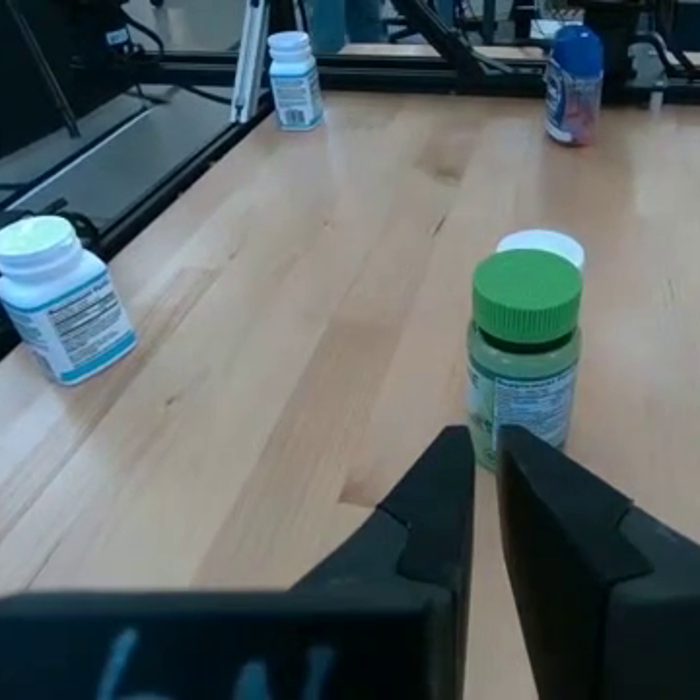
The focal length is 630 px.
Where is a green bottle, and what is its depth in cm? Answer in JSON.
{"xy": [525, 370], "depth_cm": 25.1}
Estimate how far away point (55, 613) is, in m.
0.034
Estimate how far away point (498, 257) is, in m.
0.262
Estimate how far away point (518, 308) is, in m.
0.236
